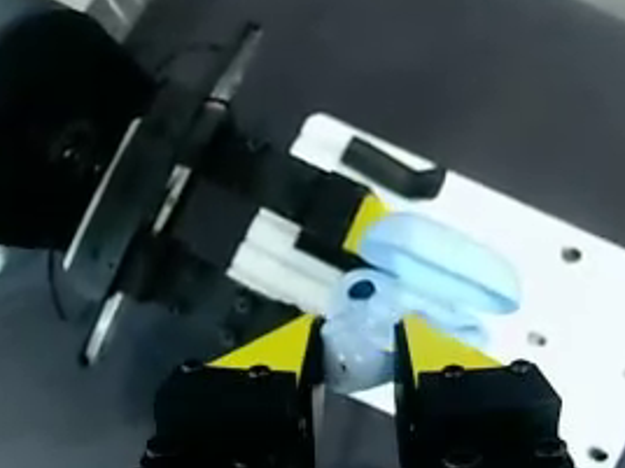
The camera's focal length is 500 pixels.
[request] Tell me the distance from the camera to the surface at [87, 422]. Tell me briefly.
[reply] 327 mm.
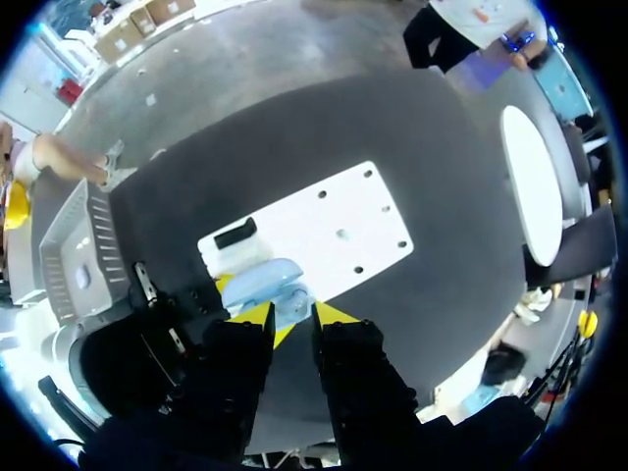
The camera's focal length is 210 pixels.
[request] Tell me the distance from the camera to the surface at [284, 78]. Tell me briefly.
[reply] 1103 mm.
